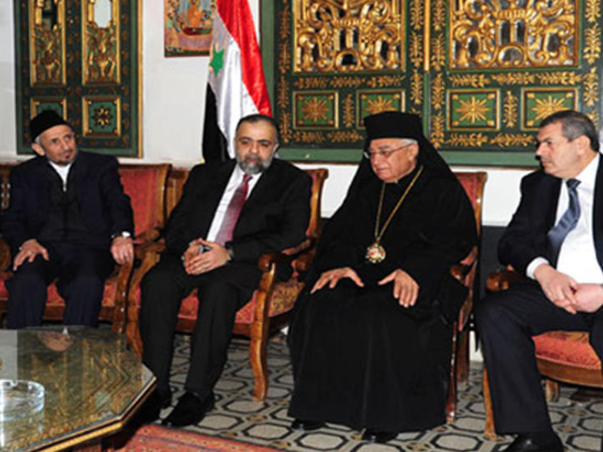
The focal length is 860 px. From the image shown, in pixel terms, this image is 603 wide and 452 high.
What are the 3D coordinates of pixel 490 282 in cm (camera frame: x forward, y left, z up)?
(342, -75, -22)

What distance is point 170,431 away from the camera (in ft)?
11.3

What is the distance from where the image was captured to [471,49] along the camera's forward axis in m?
4.42

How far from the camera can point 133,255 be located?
411 centimetres

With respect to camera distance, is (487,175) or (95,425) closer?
(95,425)

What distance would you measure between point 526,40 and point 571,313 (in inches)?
64.3

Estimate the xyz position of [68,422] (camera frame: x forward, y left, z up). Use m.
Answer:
(2.08, 0.57, -0.48)

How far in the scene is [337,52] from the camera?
4.75 metres

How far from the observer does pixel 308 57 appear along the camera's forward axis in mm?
4828

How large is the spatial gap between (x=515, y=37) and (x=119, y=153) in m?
2.53

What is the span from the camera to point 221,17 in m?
4.84

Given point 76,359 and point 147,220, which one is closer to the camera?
point 76,359

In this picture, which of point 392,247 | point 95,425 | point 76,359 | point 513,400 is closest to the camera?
point 95,425

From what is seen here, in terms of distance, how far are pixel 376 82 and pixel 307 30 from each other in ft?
1.70

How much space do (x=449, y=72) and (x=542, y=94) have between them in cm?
49

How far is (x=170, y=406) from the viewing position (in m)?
3.79

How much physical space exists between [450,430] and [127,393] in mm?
1654

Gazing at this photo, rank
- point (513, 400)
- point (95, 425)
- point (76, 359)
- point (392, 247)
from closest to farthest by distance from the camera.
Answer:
point (95, 425) < point (76, 359) < point (513, 400) < point (392, 247)

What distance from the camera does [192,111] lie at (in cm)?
521

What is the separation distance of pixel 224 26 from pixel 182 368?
1910 millimetres

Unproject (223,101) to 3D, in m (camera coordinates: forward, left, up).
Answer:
(4.83, 0.44, 0.70)

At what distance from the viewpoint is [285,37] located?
4.88 m
